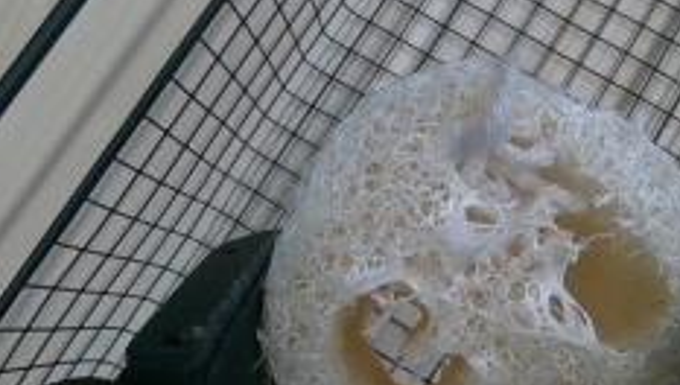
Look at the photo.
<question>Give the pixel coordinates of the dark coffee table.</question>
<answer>I can't see the dark coffee table here.</answer>
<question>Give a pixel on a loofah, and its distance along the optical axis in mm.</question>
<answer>(488, 298), 67 mm</answer>
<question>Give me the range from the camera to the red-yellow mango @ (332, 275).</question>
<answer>I'd need a view that shows the red-yellow mango, and this one doesn't.</answer>
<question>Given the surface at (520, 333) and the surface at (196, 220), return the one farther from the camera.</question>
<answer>The farther one is the surface at (196, 220).</answer>
